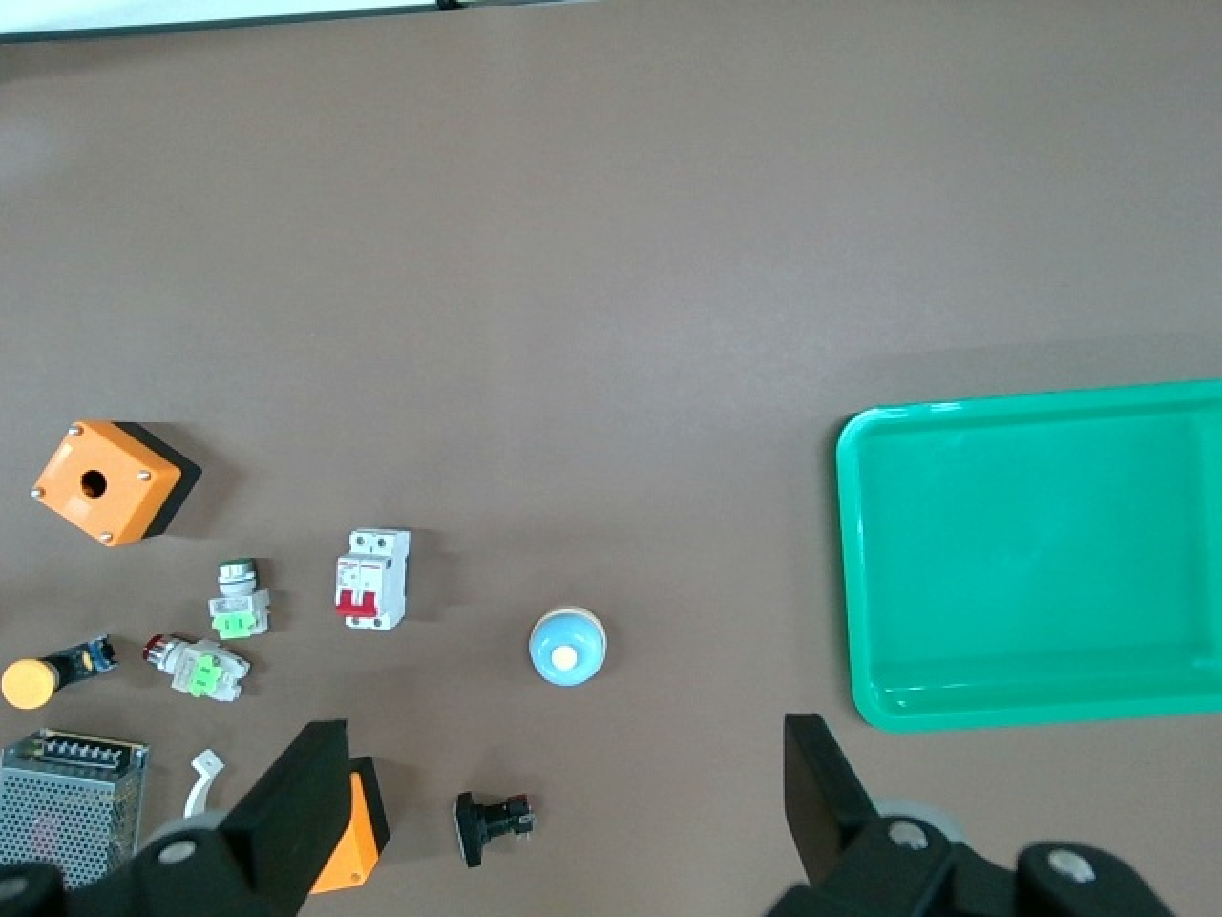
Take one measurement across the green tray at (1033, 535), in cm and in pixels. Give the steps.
Physical span ≈ 26.3 cm
Edges: (1027, 396), (1048, 720)
Span in pixels = √((1048 − 1027)² + (720 − 396)²) = 325 px
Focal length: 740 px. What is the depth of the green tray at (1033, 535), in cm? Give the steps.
Distance = focal length × physical span / span in pixels = 740 × 26.3 / 325 = 59.9 cm
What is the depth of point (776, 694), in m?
0.623
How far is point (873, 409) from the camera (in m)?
0.591
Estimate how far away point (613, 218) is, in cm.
61.0
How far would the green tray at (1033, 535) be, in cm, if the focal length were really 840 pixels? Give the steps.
Distance = focal length × physical span / span in pixels = 840 × 26.3 / 325 = 68.0 cm
